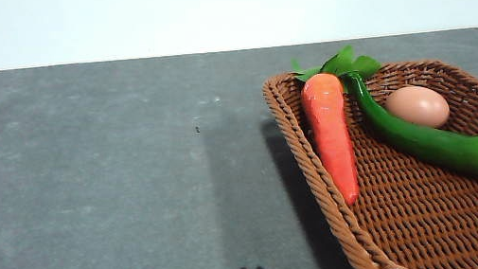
**Question:** Longest visible extent of the egg in centimeters?
**Answer:** 5.9

**Question:** Depth of the egg from the viewer in centimeters?
**Answer:** 40.3

**Question:** Compute the norm of the vector from the carrot at pixel (330, 133) to the green pepper at pixel (425, 140). Measure in centimeters.
**Answer:** 8.3

